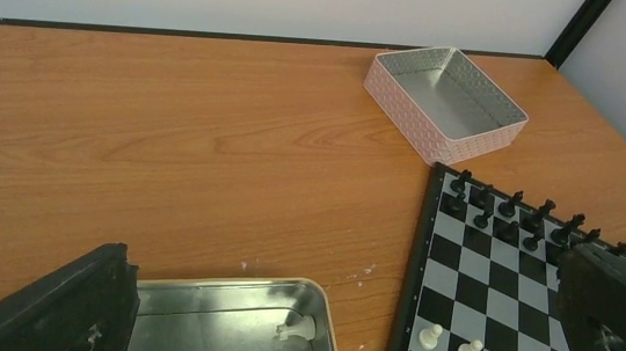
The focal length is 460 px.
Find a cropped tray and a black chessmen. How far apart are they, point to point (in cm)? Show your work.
Cropped tray: at (452, 112), depth ≈ 66.5 cm
Black chessmen: at (506, 209), depth ≈ 51.6 cm
Gap in the image plane ≈ 11.2 cm
Depth gap = 66.5 − 51.6 = 14.9 cm
Distance = √(gap in the image plane² + depth gap²) = √(11.2² + 14.9²) = 18.6 cm
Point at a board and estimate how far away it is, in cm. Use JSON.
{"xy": [475, 282], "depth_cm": 43.5}
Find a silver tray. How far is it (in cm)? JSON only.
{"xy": [202, 333], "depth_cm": 34.1}
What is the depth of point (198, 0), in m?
0.620
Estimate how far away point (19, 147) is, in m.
0.410
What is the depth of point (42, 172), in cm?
39.9
